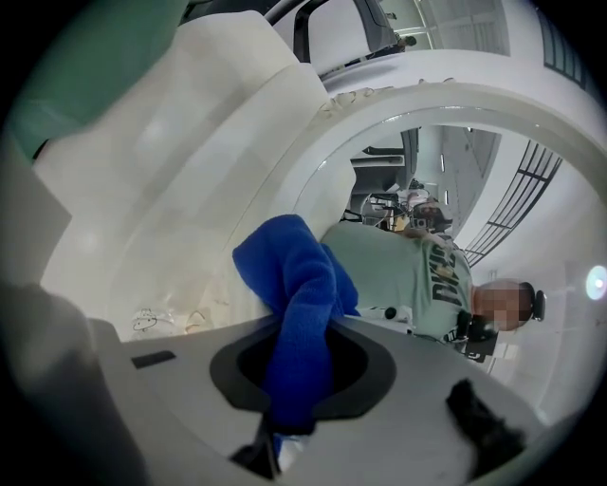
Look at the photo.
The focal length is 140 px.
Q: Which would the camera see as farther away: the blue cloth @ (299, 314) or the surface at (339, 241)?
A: the surface at (339, 241)
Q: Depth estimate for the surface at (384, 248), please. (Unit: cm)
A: 48.4 cm
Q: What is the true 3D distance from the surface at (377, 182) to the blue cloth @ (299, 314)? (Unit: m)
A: 1.014 m
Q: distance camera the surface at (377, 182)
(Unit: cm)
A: 85.5 cm
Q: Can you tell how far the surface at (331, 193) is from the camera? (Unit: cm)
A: 56.6 cm
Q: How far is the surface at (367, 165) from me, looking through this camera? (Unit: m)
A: 0.753 m
